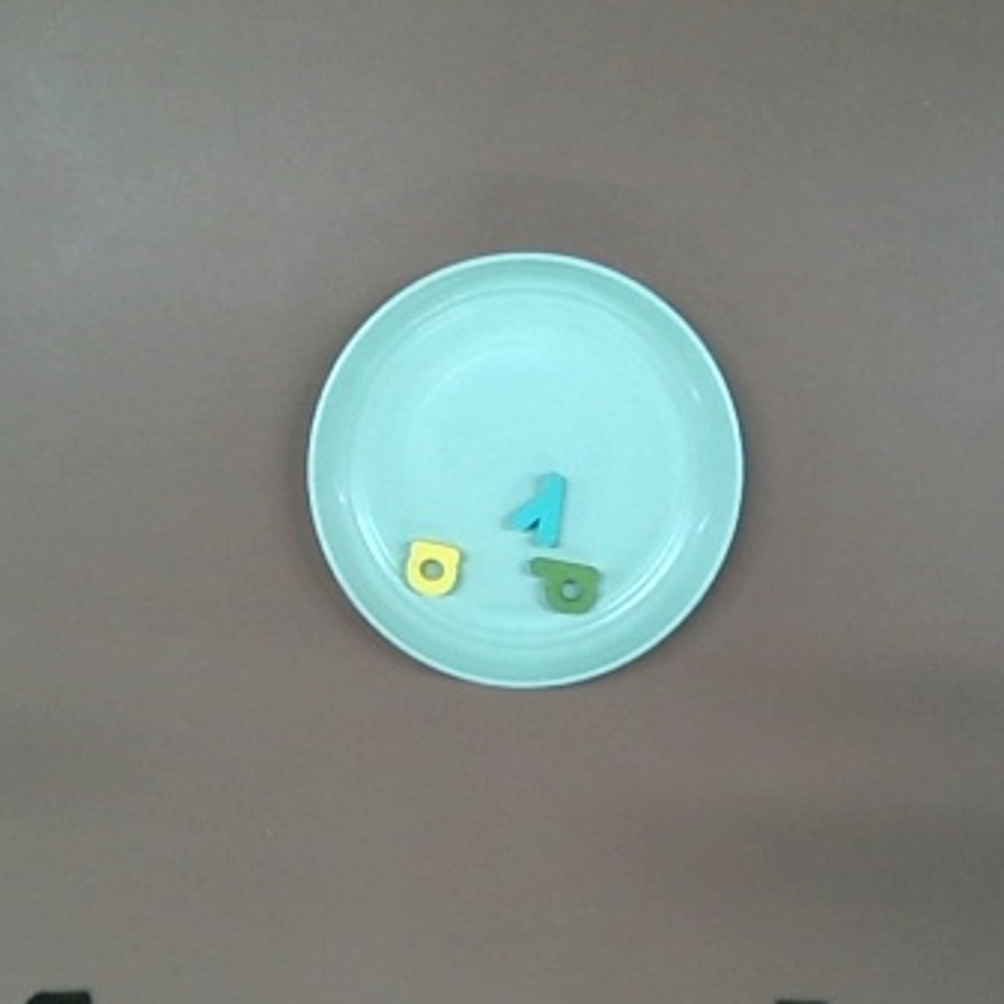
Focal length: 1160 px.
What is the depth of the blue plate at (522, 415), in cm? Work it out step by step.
Actual size: about 20.0 cm
Edges: (373, 623), (678, 317)
Apparent size = sqrt((678 - 373)^2 + (623 - 317)^2) = 432 px
Depth = focal length * actual size / apparent size = 1160 * 20.0 / 432 = 53.7 cm
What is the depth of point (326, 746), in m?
0.581
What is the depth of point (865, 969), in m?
0.595
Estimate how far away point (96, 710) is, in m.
0.580
